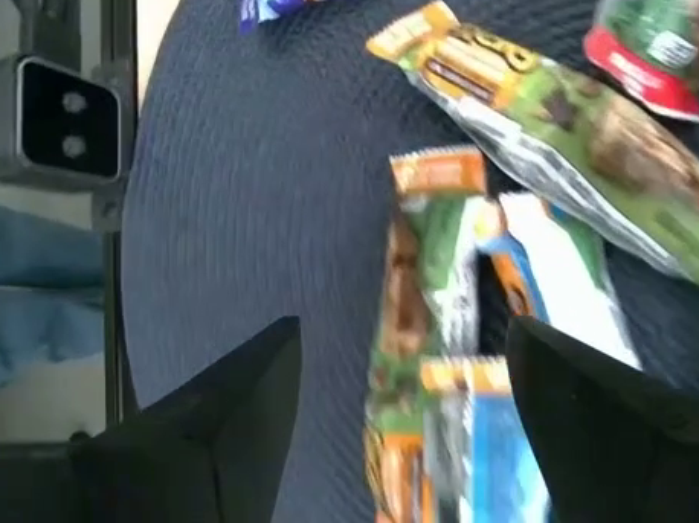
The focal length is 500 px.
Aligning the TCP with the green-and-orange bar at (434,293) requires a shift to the right.
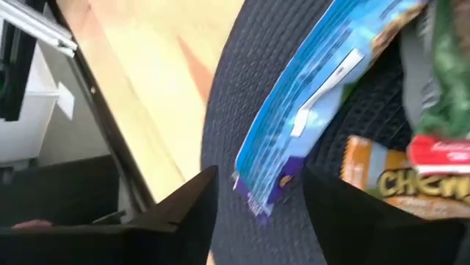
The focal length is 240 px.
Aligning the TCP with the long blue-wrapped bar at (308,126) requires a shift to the right.
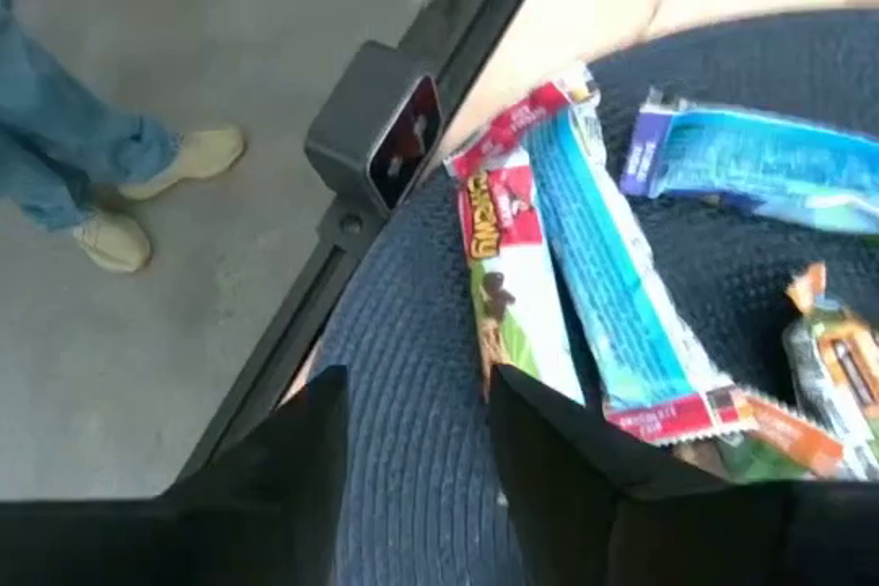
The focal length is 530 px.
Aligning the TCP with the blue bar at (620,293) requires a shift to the right.
